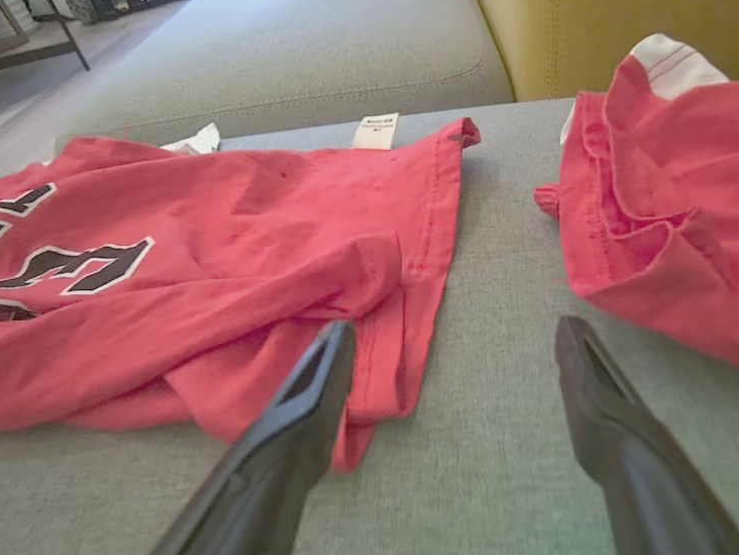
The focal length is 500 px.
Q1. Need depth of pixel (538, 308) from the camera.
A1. 19.8 centimeters

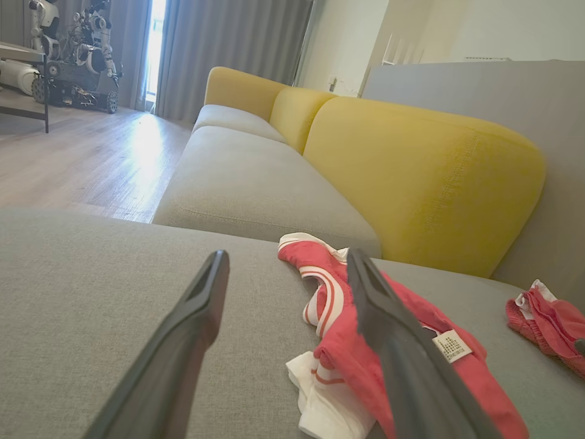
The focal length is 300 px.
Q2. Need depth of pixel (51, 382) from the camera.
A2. 19.7 centimeters

